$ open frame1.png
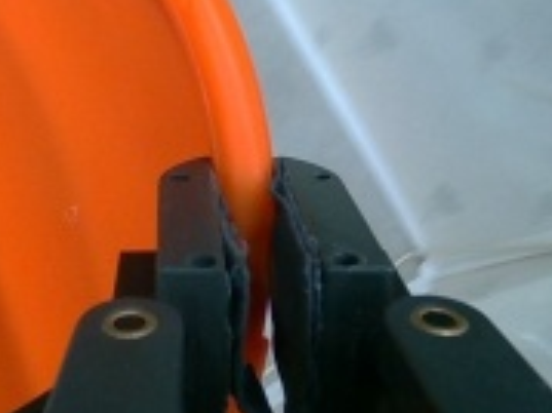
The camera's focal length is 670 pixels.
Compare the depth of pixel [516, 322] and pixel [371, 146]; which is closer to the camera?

pixel [516, 322]

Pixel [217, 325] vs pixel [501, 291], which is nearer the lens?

pixel [217, 325]

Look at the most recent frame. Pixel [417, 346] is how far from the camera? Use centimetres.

7 cm

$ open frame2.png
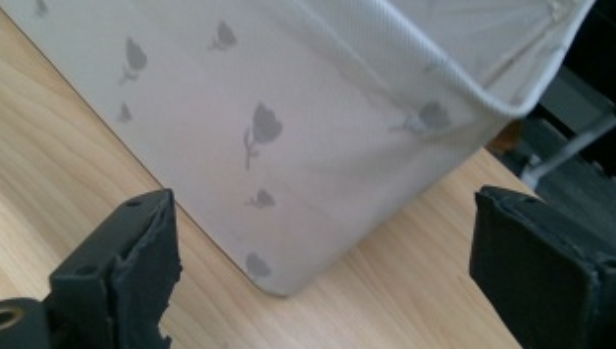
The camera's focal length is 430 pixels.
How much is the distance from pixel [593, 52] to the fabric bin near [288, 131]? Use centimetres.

182 cm

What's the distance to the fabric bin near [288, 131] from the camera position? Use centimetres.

20 cm

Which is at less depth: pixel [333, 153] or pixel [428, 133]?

pixel [428, 133]

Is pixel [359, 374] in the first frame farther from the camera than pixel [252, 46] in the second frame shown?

no

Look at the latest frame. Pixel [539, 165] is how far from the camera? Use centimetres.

180 cm

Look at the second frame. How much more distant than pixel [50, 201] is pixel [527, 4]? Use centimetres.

11 cm

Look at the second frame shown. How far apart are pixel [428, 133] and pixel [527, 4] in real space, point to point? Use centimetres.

27 cm

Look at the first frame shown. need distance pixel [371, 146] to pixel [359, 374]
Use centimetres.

31 cm

